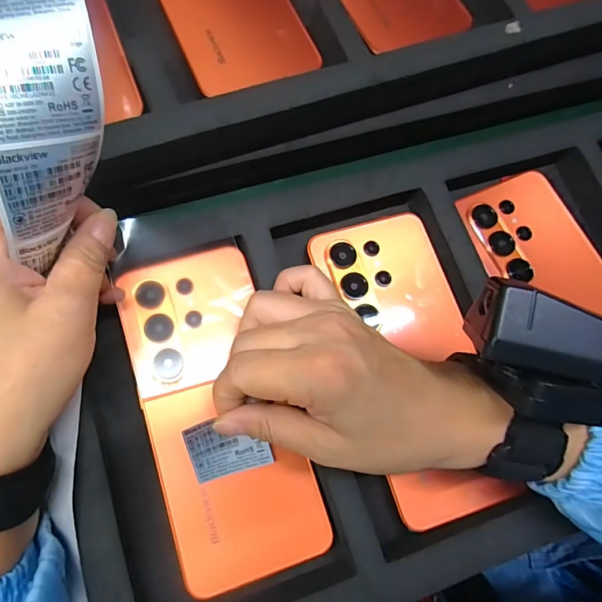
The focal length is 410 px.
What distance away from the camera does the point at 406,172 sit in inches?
10.54

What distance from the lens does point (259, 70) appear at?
0.24m

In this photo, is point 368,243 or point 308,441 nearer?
point 308,441

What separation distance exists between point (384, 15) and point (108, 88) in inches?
6.99

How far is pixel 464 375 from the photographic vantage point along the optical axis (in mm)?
205

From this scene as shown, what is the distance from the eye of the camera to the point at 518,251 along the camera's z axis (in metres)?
0.28

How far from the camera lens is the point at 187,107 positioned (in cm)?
21.5

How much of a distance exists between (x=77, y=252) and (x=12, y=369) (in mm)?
55

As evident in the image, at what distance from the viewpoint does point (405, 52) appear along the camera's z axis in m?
0.25

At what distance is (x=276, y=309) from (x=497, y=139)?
0.22m

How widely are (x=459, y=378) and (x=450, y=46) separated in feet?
0.65

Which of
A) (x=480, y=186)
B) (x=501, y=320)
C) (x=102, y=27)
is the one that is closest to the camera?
(x=501, y=320)

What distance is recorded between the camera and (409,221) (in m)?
0.27

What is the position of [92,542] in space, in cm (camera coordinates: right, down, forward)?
(-9.7, 11.1, 18.1)

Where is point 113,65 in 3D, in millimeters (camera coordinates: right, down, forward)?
(-106, -132, 217)

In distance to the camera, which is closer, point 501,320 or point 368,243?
point 501,320

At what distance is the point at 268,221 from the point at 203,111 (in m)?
0.07

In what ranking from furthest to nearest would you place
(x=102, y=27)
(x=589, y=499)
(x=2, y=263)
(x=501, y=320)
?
(x=102, y=27)
(x=589, y=499)
(x=501, y=320)
(x=2, y=263)

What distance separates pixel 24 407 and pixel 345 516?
0.516ft

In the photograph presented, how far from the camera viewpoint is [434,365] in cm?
21.0

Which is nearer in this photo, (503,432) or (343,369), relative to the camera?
(343,369)

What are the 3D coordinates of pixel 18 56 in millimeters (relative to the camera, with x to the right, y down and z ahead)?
(-92, -80, 121)

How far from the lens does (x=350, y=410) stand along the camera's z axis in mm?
175
